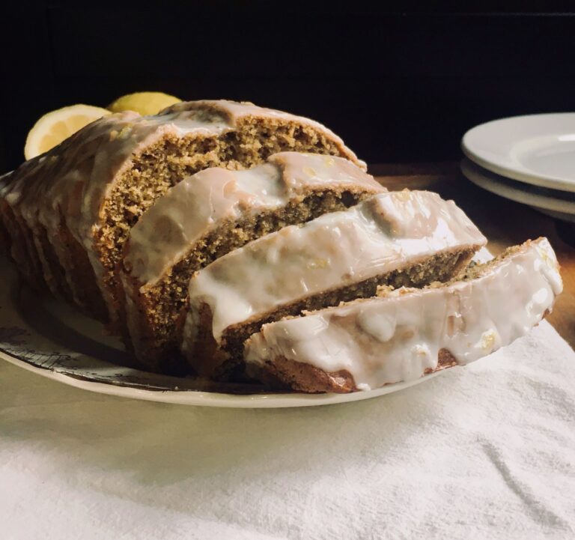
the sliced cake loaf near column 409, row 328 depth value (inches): 12.4
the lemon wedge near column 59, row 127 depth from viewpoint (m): 0.515
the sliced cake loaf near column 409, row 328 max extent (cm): 11.0
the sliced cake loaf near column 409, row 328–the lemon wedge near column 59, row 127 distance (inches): 11.0
